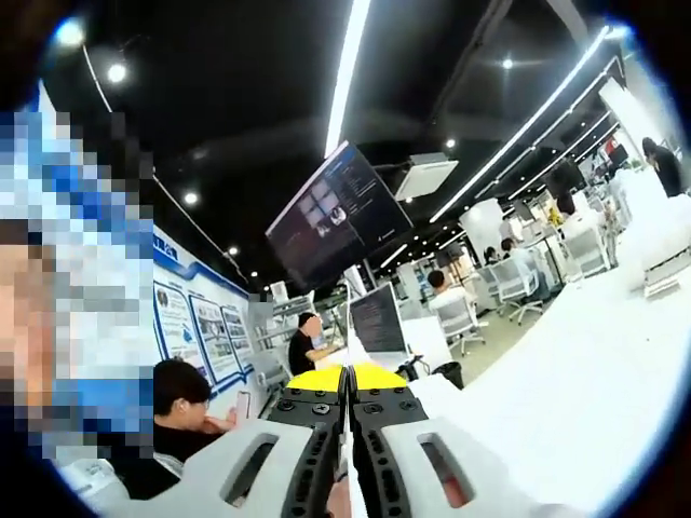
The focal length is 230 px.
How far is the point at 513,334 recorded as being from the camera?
6.741 feet

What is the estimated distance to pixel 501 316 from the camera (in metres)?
2.906

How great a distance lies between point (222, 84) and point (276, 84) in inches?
19.11

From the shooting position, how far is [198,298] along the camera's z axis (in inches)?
100.16

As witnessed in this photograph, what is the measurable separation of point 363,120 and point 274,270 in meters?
4.027

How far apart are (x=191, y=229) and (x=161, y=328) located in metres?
1.765

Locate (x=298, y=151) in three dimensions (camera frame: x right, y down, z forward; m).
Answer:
(-0.549, -1.270, 2.368)

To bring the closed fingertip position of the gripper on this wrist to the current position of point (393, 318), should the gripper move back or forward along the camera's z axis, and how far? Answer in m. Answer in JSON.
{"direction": "forward", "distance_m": 0.602}

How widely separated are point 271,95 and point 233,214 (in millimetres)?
1872

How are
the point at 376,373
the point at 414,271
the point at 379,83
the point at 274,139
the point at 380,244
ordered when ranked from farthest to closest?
the point at 414,271 → the point at 274,139 → the point at 379,83 → the point at 380,244 → the point at 376,373

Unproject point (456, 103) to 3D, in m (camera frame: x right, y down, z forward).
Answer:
(1.366, -1.977, 2.078)

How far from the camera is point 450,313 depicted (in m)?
2.395

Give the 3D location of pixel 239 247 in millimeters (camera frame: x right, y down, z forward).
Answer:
(-1974, -262, 3879)

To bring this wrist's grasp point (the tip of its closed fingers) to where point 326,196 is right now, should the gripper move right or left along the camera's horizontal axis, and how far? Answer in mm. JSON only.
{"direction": "left", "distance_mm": 86}

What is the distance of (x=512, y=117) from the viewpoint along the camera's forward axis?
233.1 centimetres

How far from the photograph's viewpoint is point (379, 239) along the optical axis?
77.5 centimetres

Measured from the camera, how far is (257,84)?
141.0cm

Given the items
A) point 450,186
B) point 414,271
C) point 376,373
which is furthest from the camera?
point 414,271

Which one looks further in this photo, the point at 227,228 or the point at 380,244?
the point at 227,228

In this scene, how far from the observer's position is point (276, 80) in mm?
1439

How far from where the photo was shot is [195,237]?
9.822 ft

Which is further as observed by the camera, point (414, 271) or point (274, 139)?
point (414, 271)

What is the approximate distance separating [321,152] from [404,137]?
1.089 meters

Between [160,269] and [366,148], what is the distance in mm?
2814

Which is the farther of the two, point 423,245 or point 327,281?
point 423,245

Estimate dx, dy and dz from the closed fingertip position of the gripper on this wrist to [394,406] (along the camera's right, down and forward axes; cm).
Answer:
(0.6, -0.2, -5.7)

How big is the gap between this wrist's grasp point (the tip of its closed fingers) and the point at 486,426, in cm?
37.4
